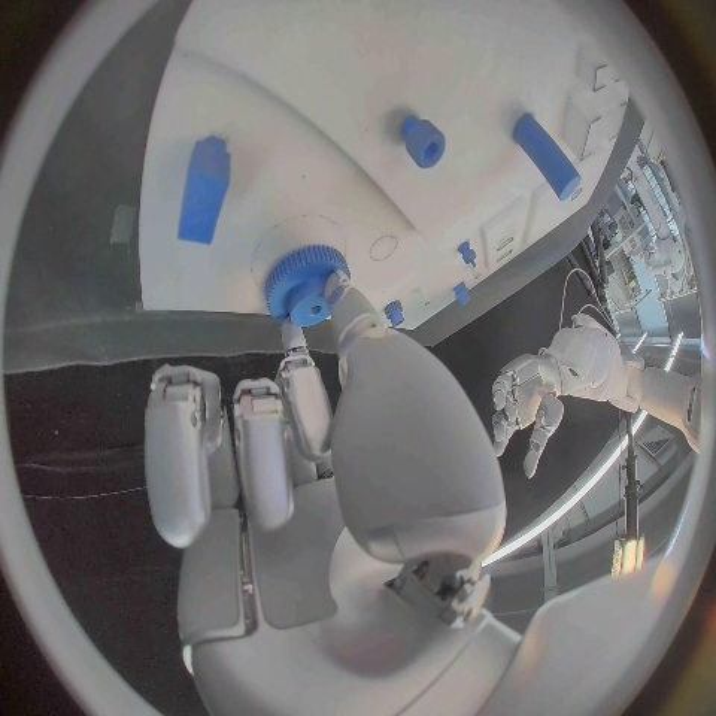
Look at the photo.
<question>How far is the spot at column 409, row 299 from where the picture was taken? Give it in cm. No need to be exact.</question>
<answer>25 cm</answer>
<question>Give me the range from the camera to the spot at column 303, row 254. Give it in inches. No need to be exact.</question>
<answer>4 in</answer>
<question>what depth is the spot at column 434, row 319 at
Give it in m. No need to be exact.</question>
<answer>0.39 m</answer>
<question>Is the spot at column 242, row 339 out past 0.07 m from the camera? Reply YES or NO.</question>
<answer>YES</answer>
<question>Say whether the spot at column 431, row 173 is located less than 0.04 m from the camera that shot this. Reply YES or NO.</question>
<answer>NO</answer>
